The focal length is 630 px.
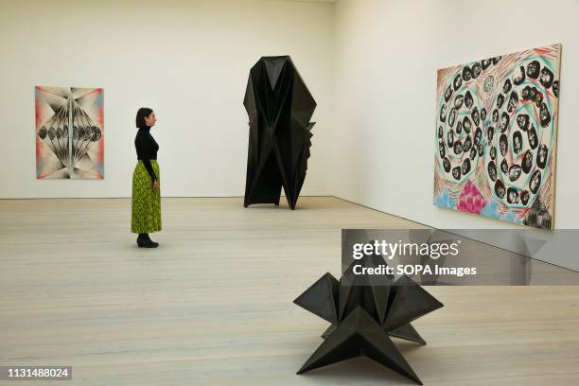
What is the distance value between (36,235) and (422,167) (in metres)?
4.92

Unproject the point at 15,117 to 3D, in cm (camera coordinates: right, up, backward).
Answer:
(-493, 135, -1141)

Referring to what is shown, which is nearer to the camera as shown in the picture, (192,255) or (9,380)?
(9,380)

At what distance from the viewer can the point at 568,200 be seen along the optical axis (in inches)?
222

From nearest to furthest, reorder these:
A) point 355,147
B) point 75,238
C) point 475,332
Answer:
point 475,332 → point 75,238 → point 355,147

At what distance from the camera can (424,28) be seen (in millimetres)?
8391

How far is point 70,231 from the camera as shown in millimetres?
7633

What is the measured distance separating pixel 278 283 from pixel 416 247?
1157mm

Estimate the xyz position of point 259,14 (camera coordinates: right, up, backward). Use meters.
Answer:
(-0.58, 3.45, -12.24)

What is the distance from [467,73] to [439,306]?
4587 mm

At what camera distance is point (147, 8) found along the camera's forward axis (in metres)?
11.8

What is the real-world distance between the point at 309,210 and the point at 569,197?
16.5 ft

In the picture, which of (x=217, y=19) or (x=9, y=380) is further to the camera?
(x=217, y=19)

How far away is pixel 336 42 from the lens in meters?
12.5

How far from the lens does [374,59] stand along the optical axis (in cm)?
1023

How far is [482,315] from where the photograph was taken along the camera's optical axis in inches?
166

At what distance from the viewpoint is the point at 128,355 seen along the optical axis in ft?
10.8

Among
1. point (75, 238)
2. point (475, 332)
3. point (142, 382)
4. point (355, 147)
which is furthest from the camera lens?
point (355, 147)

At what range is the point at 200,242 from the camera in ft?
22.8

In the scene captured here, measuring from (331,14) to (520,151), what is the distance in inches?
284

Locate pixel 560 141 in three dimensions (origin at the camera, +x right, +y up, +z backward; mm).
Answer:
(2458, 467, -5742)

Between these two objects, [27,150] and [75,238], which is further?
[27,150]

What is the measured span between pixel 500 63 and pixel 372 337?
4.44 m
